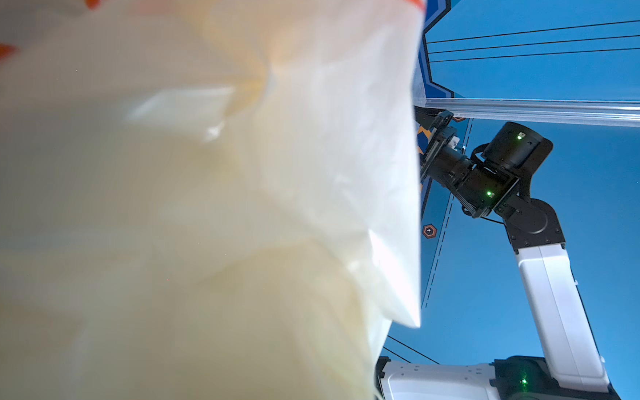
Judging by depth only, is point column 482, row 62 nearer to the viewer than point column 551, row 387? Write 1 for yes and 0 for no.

0

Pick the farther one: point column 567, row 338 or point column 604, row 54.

point column 604, row 54

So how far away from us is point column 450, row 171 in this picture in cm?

about 40.5 cm

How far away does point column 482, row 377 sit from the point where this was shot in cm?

about 37.9 cm

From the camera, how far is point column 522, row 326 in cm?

about 66.5 cm

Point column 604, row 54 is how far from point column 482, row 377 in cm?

about 64.7 cm

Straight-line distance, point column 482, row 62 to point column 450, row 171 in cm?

about 41.2 cm

